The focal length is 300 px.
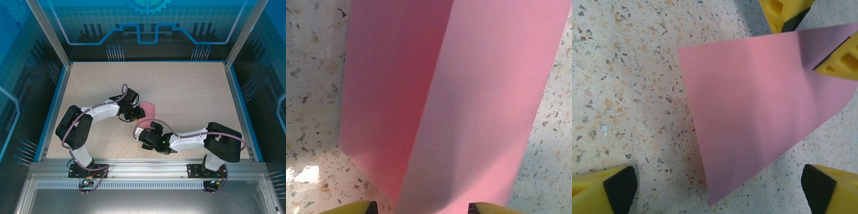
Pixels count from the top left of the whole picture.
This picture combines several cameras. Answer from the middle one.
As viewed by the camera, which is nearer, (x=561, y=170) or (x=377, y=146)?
(x=377, y=146)

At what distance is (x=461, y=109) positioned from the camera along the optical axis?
9.6cm

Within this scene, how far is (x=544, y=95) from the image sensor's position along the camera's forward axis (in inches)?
6.39

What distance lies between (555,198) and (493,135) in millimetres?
121

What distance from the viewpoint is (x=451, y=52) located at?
8.3 cm

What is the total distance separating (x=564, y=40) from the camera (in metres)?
0.156

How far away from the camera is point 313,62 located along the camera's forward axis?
9.7 centimetres

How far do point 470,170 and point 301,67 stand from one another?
71 millimetres

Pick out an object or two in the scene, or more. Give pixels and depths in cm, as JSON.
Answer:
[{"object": "creased pink sheet", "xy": [495, 61], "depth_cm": 9.8}]

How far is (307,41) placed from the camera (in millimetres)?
94

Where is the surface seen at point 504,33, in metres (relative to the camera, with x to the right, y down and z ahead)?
(0.024, -0.024, 0.096)

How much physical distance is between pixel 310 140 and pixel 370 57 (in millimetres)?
38

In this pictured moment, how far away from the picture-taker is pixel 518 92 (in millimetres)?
117

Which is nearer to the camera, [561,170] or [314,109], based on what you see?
[314,109]

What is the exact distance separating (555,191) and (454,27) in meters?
0.165

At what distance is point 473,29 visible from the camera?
8.5cm

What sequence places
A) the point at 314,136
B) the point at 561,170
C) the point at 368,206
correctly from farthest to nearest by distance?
the point at 561,170
the point at 314,136
the point at 368,206

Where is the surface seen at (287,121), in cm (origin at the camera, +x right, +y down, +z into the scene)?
(-4.8, 0.5, 9.9)
